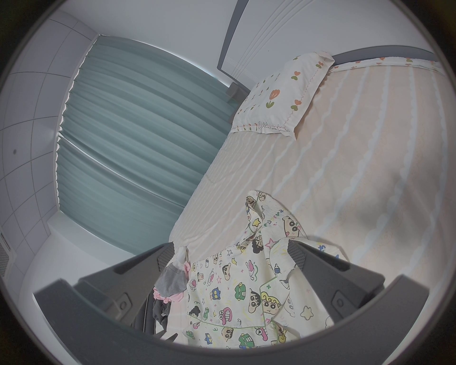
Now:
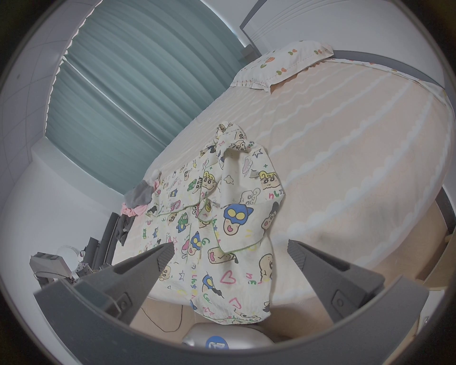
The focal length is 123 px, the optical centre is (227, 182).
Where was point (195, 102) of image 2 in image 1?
[199, 157]
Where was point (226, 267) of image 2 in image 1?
out of view
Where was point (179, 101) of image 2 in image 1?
[184, 160]
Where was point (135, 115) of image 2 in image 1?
[144, 183]
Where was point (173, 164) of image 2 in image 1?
[199, 242]
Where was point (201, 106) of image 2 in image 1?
[207, 159]
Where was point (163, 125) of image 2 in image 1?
[174, 187]
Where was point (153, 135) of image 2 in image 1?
[167, 199]
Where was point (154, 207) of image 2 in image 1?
[196, 308]
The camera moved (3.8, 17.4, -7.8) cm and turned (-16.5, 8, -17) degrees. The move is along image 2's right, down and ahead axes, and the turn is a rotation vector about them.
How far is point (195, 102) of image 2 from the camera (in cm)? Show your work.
Match in image 1: (199, 157)
Lens distortion: too large to triangulate
Depth by eye: about 134.1 cm
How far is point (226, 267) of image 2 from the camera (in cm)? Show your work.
Match in image 1: out of view, so can't triangulate
Depth by eye: about 15.7 cm
